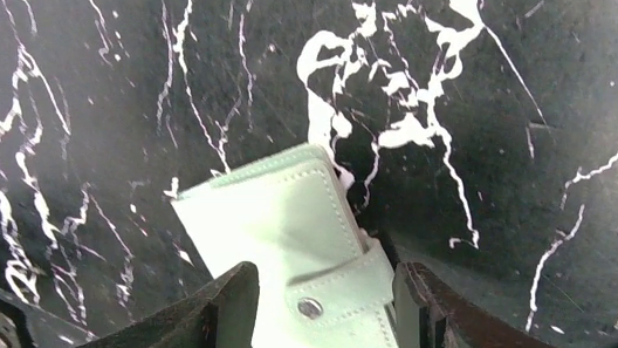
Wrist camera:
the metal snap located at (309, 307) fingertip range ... 1.4in.
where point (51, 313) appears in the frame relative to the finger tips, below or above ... Below.
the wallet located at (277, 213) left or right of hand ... Left.
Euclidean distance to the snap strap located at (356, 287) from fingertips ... 1.0in.
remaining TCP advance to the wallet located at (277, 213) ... 1.0in.
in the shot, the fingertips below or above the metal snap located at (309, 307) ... Above.
